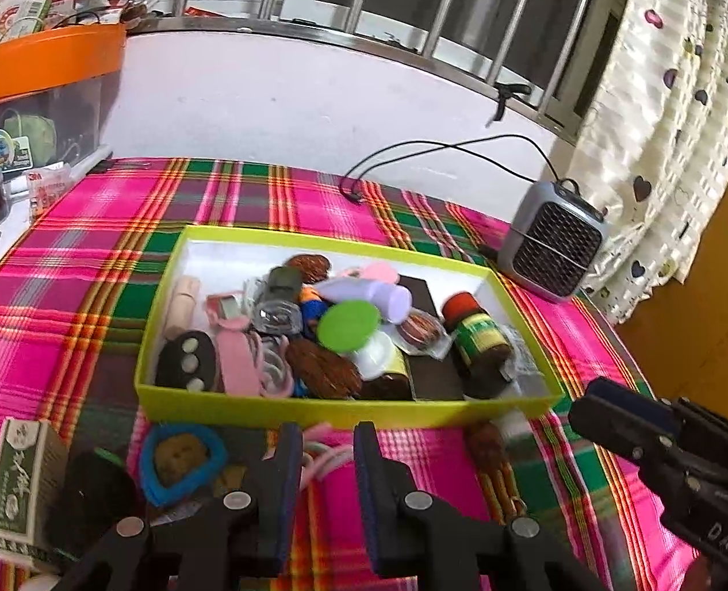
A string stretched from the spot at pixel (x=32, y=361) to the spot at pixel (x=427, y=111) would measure 0.658 meters.
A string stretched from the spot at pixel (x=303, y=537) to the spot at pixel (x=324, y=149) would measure 0.584 meters.
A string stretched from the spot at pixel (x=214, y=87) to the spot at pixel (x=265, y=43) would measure 0.110 meters.
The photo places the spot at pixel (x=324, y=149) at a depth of 0.584 meters.
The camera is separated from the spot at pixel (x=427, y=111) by 0.576 meters.
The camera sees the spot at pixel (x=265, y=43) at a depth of 0.443 meters.
